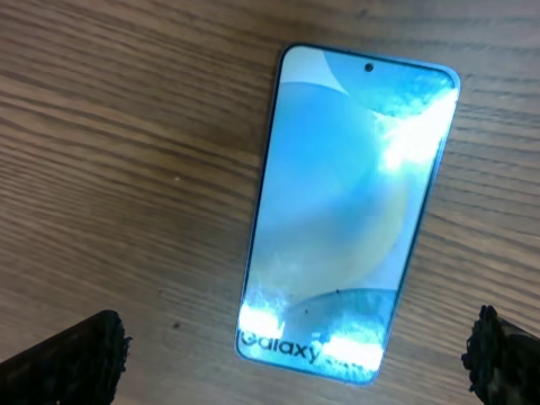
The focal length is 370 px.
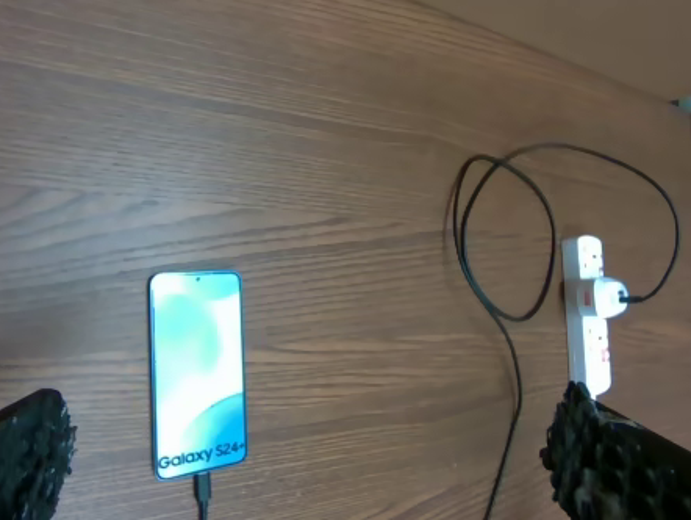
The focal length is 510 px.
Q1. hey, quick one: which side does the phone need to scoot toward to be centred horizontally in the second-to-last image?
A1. left

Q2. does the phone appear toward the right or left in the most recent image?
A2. left

